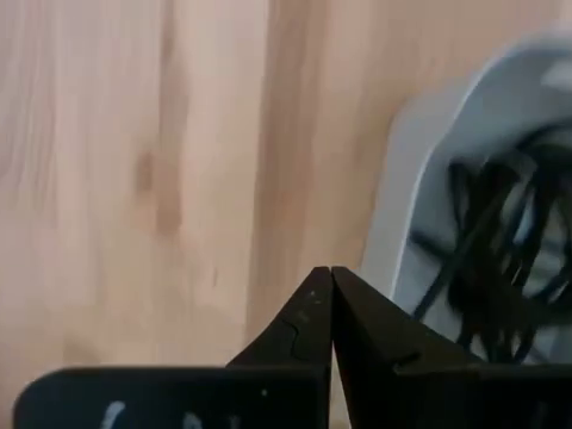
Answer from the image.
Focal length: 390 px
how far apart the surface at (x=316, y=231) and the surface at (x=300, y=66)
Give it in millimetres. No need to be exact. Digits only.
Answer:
83
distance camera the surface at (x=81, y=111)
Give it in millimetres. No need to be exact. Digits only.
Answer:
179
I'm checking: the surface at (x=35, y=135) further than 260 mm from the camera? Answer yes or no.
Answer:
No
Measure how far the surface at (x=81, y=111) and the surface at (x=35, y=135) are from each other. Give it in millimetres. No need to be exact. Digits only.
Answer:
24
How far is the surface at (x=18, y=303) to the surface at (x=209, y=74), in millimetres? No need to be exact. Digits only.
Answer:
147
